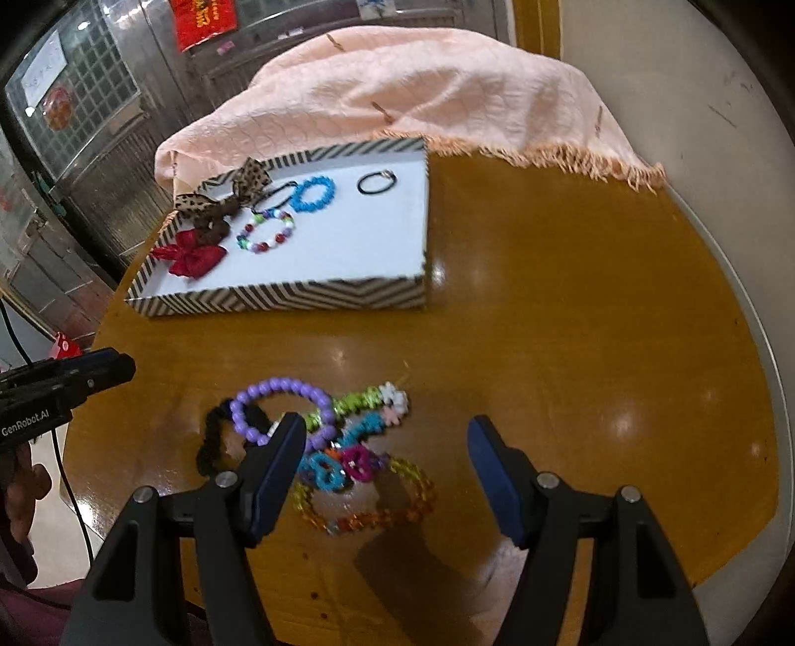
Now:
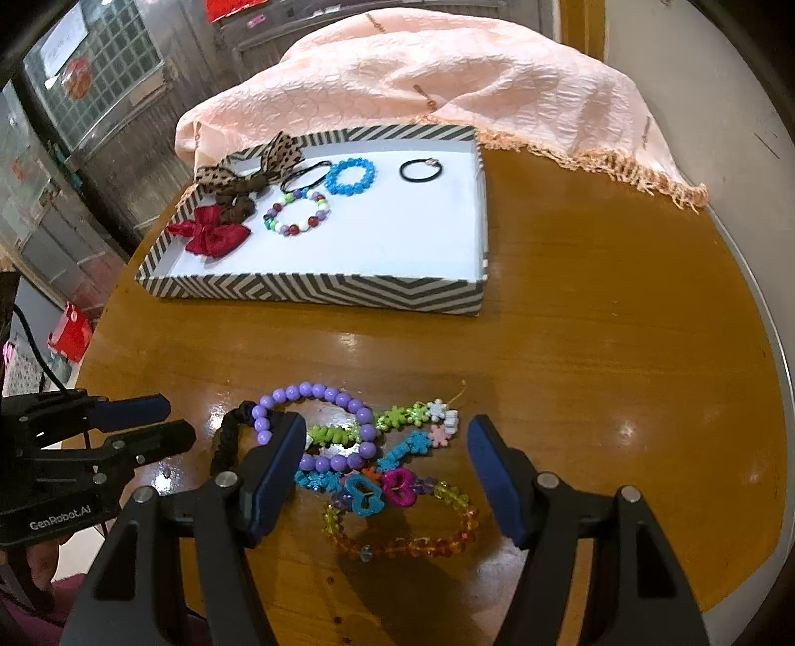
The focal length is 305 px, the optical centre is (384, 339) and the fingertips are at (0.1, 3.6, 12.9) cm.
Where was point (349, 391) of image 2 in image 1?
[311, 382]
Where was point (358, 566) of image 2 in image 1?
[328, 540]
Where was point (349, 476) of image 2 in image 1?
[313, 456]
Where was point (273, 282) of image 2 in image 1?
[245, 294]
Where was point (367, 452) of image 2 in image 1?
[329, 434]
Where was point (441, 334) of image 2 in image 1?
[391, 327]
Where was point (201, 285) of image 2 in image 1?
[184, 302]
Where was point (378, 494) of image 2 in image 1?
[339, 470]
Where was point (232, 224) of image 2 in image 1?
[209, 246]
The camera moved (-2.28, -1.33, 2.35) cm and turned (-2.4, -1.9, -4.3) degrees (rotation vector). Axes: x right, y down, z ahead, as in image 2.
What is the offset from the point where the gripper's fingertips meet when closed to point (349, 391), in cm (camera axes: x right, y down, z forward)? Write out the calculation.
Match in image 1: (311, 382)
Lens distortion: small
With the camera's turn undone = (311, 382) rotated by (2.4, 1.9, 4.3) degrees = (319, 364)
Shift in x = 319 - 349 = -30 px
Pixels from centre = 319 - 384 = -65 px
Depth = (focal length · move right - pixels from centre · move ahead) / shift = (305 · (-2.28) - (-65) · 2.35) / (-30) = (-695.4 - (-152.75)) / (-30) = -542.65 / (-30) = 18.1 cm
Right of the camera = (x - centre x) · depth / focal length = (349 - 384) · 18.1 / 305 = -2.1 cm
Down from the camera = (y - centre y) · depth / focal length = (391 - 339) · 18.1 / 305 = 3.1 cm
Offset = (right, down, depth) - fingertips = (-2.1, 3.1, 18.1) - (0.1, 3.6, 12.9) = (-2.2, -0.5, 5.2) cm
Would the fingertips close on that exact spot? no
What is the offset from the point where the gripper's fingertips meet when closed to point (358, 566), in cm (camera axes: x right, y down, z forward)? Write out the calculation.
Match in image 1: (328, 540)
Lens distortion: too large to triangulate
Depth ≈ 13.2 cm
Right of the camera ≈ -1.4 cm
Down from the camera ≈ 12.3 cm
Offset = (right, down, depth) - fingertips = (-1.4, 12.3, 13.2) - (0.1, 3.6, 12.9) = (-1.5, 8.7, 0.3) cm
Would the fingertips close on that exact spot? no
